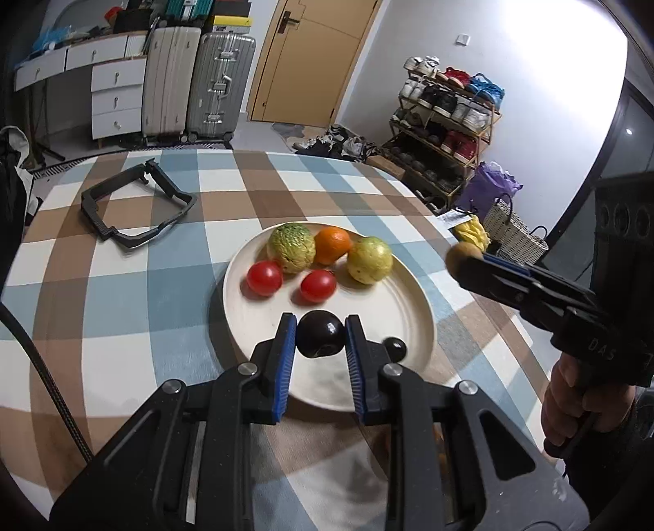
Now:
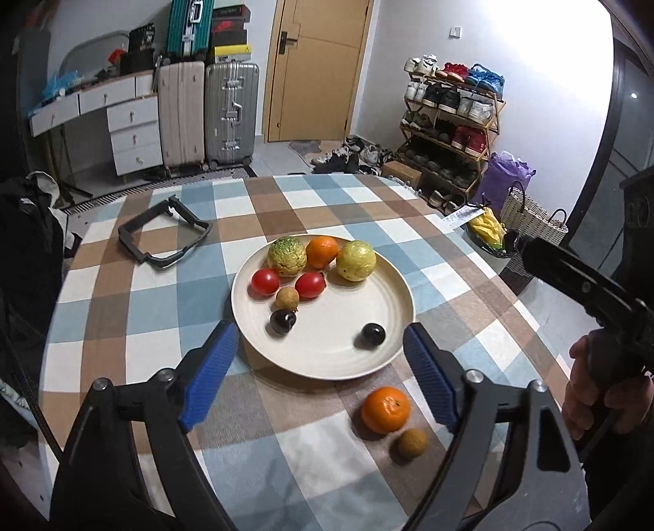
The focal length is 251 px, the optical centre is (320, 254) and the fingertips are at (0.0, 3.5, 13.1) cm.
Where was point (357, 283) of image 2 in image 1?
[368, 287]
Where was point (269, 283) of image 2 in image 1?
[271, 280]
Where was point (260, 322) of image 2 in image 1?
[257, 330]
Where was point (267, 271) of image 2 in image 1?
[268, 264]
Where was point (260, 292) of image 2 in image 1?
[257, 290]
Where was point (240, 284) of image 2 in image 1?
[232, 279]
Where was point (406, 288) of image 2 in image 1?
[424, 297]
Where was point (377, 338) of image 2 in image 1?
[398, 355]
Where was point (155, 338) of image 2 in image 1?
[119, 344]
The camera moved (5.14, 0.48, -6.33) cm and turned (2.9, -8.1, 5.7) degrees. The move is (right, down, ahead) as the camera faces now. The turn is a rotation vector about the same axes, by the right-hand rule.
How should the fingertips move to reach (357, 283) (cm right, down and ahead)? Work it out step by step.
Match in image 1: (368, 287)
Lens distortion: small
Without the rotation = (368, 287) rotated by (-2.9, 8.1, -5.7) degrees = (410, 295)
Disparity in x = 410 - 357 = 53 px
Pixels from centre = 410 - 320 = 90 px
Depth = (focal length * move right - pixels from centre * move ahead) / disparity = (251 * 5.14 - 90 * (-6.33)) / 53 = (1290.14 - (-569.7)) / 53 = 1859.84 / 53 = 35.1 cm
Right of the camera = (x - centre x) * depth / focal length = (357 - 320) * 35.1 / 251 = 5.2 cm
Down from the camera = (y - centre y) * depth / focal length = (283 - 254) * 35.1 / 251 = 4.1 cm
Offset = (right, down, depth) - fingertips = (5.2, 4.1, 35.1) - (0.0, 3.5, 13.1) = (5.2, 0.6, 22.0) cm
Would the fingertips close on that exact spot? no
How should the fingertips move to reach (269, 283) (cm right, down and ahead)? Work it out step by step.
Match in image 1: (271, 280)
Lens distortion: small
Without the rotation = (271, 280) rotated by (-2.9, 8.1, -5.7) degrees = (310, 295)
Disparity in x = 310 - 269 = 41 px
Pixels from centre = 310 - 320 = -10 px
Depth = (focal length * move right - pixels from centre * move ahead) / disparity = (251 * 5.14 - (-10) * (-6.33)) / 41 = (1290.14 - 63.3) / 41 = 1226.84 / 41 = 29.9 cm
Right of the camera = (x - centre x) * depth / focal length = (269 - 320) * 29.9 / 251 = -6.1 cm
Down from the camera = (y - centre y) * depth / focal length = (283 - 254) * 29.9 / 251 = 3.5 cm
Offset = (right, down, depth) - fingertips = (-6.1, 3.5, 29.9) - (0.0, 3.5, 13.1) = (-6.1, 0.0, 16.8) cm
Would the fingertips close on that exact spot? no
